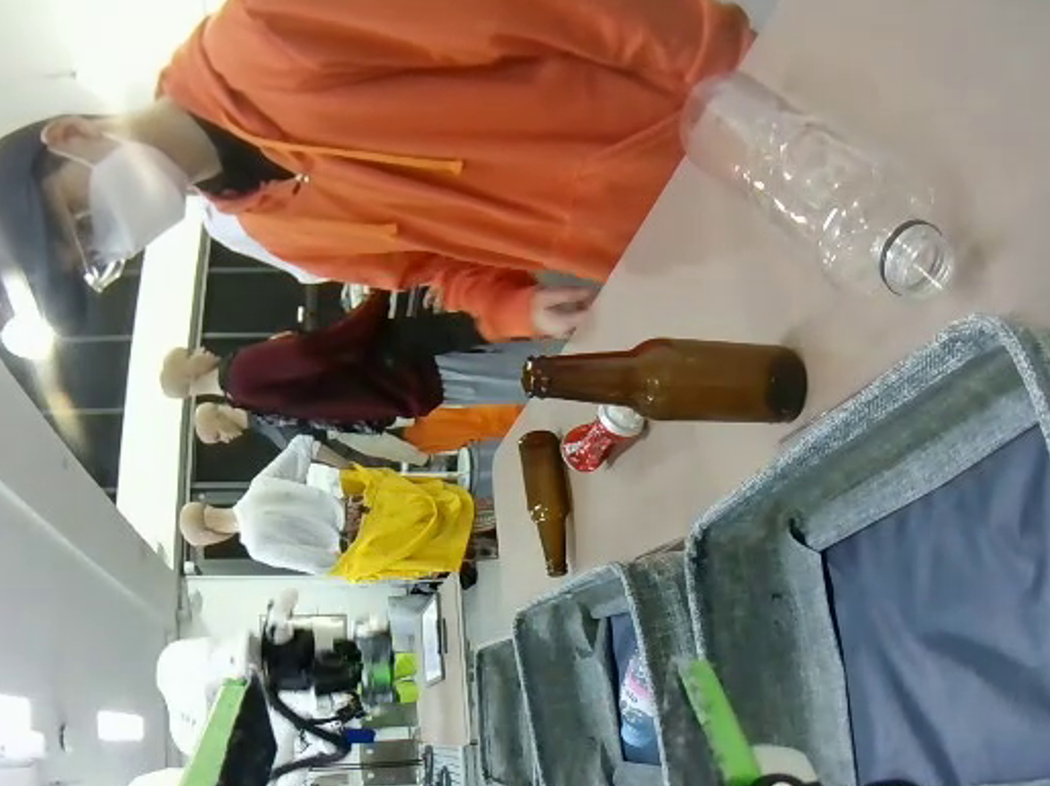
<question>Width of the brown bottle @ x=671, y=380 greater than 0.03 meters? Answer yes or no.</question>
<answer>Yes.</answer>
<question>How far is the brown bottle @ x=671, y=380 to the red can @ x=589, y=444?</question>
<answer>About 0.326 meters.</answer>
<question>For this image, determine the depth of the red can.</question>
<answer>About 0.767 meters.</answer>
